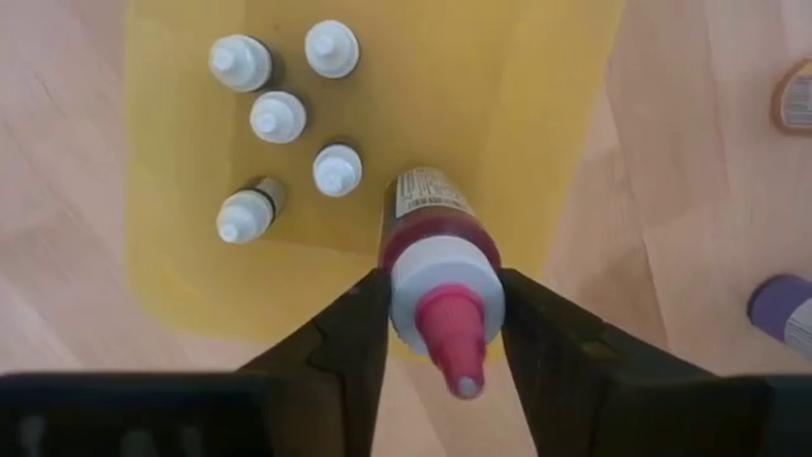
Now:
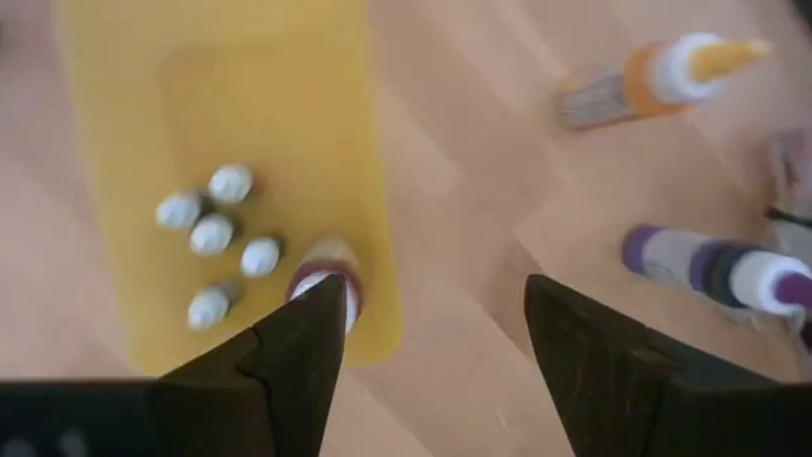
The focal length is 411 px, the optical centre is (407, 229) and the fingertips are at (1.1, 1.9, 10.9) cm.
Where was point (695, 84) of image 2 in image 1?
out of view
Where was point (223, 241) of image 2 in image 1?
[293, 133]
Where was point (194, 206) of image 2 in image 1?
[267, 63]
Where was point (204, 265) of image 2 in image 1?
[259, 154]
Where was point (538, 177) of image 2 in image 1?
[703, 177]
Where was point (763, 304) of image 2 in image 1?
out of view
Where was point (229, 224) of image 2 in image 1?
[302, 110]
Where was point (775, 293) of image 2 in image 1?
out of view
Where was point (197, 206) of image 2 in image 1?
[269, 65]
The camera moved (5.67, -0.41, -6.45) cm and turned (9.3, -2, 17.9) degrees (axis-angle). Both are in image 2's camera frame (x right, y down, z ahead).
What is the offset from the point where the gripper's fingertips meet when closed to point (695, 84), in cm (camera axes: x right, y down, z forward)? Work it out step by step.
Same point in image 1: out of view, so can't triangulate
Depth by eye: about 16.8 cm
Right of the camera: about 12.0 cm
Down from the camera: about -6.0 cm
Offset = (right, down, depth) - fingertips = (12.0, -6.0, 16.8) - (1.1, 1.9, 10.9) = (10.9, -7.9, 5.9) cm
Between the fingers? no
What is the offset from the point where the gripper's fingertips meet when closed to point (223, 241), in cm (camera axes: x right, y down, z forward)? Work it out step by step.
Same point in image 1: (293, 133)
Lens distortion: small
With the camera's turn undone = (293, 133) rotated by (-9.3, 2, -17.9) degrees = (297, 237)
Shift in x = 297 - 223 = 74 px
Pixels from centre = 297 - 407 = -110 px
Depth = (focal length * move right - pixels from centre * move ahead) / shift = (411 * 5.67 - (-110) * (-6.45)) / 74 = (2330.37 - 709.5) / 74 = 1620.87 / 74 = 21.9 cm
Right of the camera = (x - centre x) * depth / focal length = (223 - 407) * 21.9 / 411 = -9.8 cm
Down from the camera = (y - centre y) * depth / focal length = (241 - 229) * 21.9 / 411 = 0.6 cm
Offset = (right, down, depth) - fingertips = (-9.8, 0.6, 21.9) - (1.1, 1.9, 10.9) = (-10.9, -1.3, 11.0) cm
Between the fingers? no
